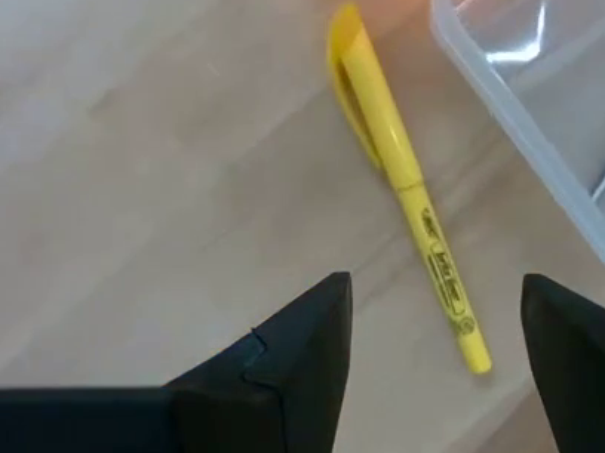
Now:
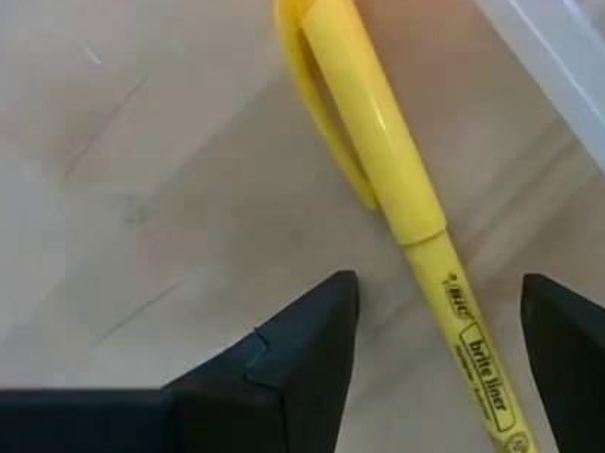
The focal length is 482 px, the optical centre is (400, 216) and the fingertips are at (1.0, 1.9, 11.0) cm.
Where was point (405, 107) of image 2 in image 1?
[400, 106]
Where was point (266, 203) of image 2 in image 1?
[313, 164]
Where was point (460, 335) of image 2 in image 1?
[430, 248]
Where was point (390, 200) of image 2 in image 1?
[389, 163]
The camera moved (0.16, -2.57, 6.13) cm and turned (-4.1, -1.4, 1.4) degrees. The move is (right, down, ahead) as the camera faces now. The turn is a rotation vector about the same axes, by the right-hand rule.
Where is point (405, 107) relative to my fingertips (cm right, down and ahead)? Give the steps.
Same point in image 1: (400, 106)
Lens distortion: small
Without the rotation = (400, 106) rotated by (4.1, 1.4, -1.4) degrees = (409, 69)
Parallax in y = 69 - 107 = -38 px
Pixels from centre = 69 - 216 = -147 px
Depth = (focal length × move down - pixels from centre × move ahead) / parallax = (482 × (-2.57) - (-147) × 6.13) / (-38) = (-1238.74 - (-901.11)) / (-38) = -337.63 / (-38) = 8.9 cm
Right of the camera = (x - centre x) × depth / focal length = (405 - 400) × 8.9 / 482 = 0.1 cm
Down from the camera = (y - centre y) × depth / focal length = (107 - 216) × 8.9 / 482 = -2.0 cm
From the fingertips = (right, down, depth) - fingertips = (0.1, -2.0, 8.9) - (1.0, 1.9, 11.0) = (-0.9, -3.9, -2.1) cm
Between the fingers? no
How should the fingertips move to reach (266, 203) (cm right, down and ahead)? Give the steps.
Same point in image 1: (313, 164)
Lens distortion: small
Without the rotation = (313, 164) rotated by (4.1, 1.4, -1.4) degrees = (323, 131)
Parallax in y = 131 - 203 = -72 px
Pixels from centre = 131 - 216 = -85 px
Depth = (focal length × move down - pixels from centre × move ahead) / parallax = (482 × (-2.57) - (-85) × 6.13) / (-72) = (-1238.74 - (-521.05)) / (-72) = -717.69 / (-72) = 10.0 cm
Right of the camera = (x - centre x) × depth / focal length = (266 - 400) × 10.0 / 482 = -2.8 cm
Down from the camera = (y - centre y) × depth / focal length = (203 - 216) × 10.0 / 482 = -0.3 cm
From the fingertips = (right, down, depth) - fingertips = (-2.8, -0.3, 10.0) - (1.0, 1.9, 11.0) = (-3.8, -2.2, -1.0) cm
Between the fingers? no
